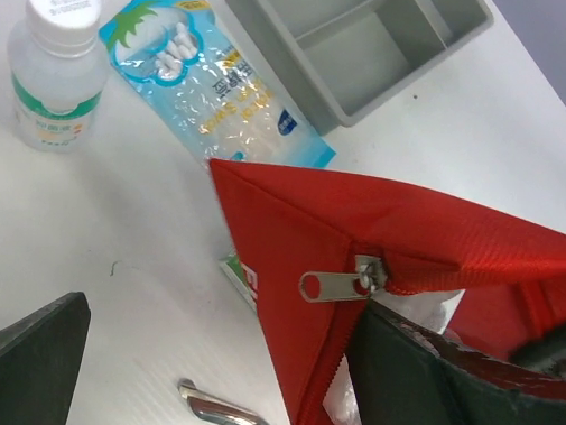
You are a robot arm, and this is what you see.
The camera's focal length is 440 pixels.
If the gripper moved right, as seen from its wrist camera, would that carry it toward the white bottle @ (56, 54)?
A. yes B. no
B
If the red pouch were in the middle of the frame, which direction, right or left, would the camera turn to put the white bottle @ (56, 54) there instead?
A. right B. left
B
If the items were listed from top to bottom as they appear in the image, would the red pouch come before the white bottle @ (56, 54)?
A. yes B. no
B
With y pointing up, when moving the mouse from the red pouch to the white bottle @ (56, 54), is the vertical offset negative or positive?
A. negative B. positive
B
